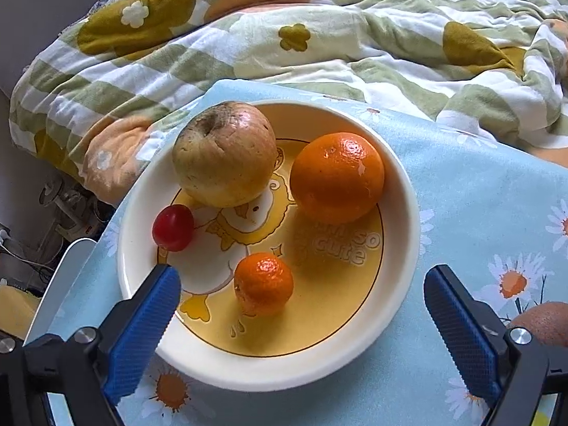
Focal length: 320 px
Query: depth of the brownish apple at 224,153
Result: 17.9cm.
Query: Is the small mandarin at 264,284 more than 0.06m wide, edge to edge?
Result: No.
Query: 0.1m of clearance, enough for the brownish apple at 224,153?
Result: Yes.
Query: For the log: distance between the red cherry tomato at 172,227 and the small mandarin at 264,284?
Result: 8.3cm.
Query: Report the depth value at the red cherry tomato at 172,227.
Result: 20.3cm.
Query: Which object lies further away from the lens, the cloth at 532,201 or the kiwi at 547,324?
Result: The cloth.
